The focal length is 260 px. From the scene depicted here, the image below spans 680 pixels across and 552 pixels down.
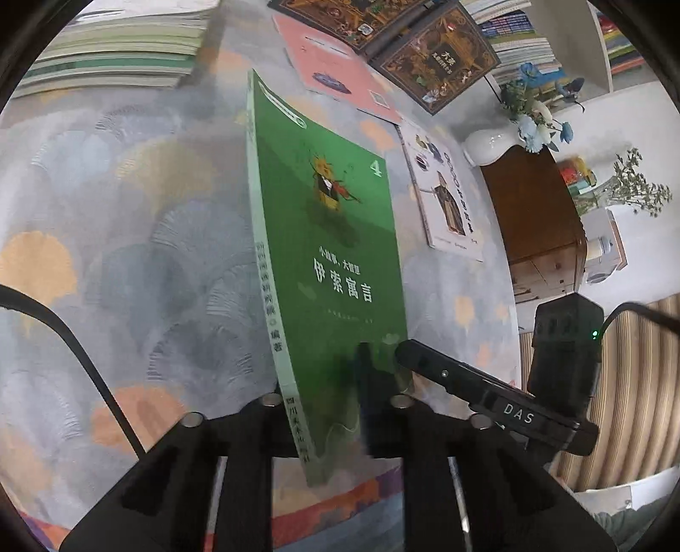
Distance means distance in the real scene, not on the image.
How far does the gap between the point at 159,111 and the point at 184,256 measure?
4.01 inches

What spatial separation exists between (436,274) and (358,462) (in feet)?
0.652

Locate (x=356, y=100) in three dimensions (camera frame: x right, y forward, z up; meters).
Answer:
(0.023, 0.252, 0.214)

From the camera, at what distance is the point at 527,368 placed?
4.559ft

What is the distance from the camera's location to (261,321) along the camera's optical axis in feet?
0.438

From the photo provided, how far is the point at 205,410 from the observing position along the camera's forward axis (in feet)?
0.336

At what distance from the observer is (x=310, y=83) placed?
210 millimetres

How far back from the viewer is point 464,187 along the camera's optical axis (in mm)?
439

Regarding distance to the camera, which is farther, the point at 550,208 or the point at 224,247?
the point at 550,208

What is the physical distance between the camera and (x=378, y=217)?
0.213m

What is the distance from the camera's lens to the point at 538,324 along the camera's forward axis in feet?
0.601

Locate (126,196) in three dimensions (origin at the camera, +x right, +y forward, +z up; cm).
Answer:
(-10.7, 9.5, 4.4)

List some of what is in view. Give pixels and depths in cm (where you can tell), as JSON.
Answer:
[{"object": "green book", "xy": [340, 254]}, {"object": "brown cabinet", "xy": [535, 212], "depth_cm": 52.5}, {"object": "pink book", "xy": [335, 71], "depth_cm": 24.8}]

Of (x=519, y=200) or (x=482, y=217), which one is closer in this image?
(x=482, y=217)

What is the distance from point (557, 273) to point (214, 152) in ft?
3.367

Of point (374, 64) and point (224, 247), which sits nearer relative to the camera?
point (224, 247)

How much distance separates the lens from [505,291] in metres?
0.459

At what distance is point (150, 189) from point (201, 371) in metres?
0.097
